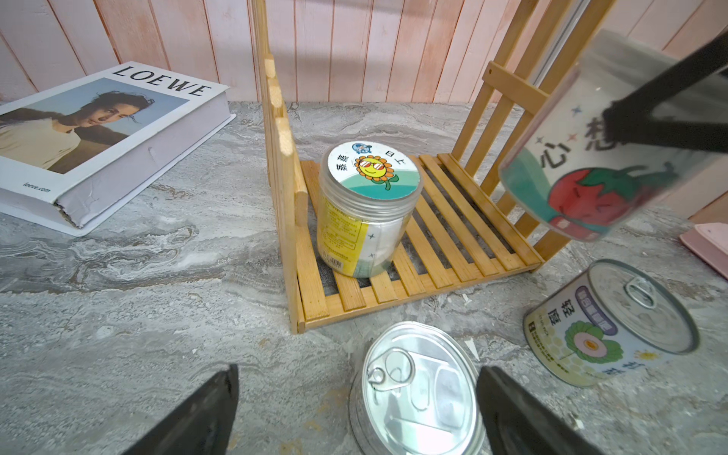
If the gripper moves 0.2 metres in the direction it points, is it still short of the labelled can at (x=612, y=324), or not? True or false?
False.

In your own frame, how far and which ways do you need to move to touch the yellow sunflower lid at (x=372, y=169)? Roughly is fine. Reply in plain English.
0.01 metres to the right, 0.04 metres up and 0.14 metres forward, gripper frame.

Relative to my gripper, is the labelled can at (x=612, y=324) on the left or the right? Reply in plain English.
That's right.

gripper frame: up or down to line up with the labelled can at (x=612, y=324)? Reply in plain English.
In gripper coordinates, the vertical direction toward the labelled can at (x=612, y=324) is down.

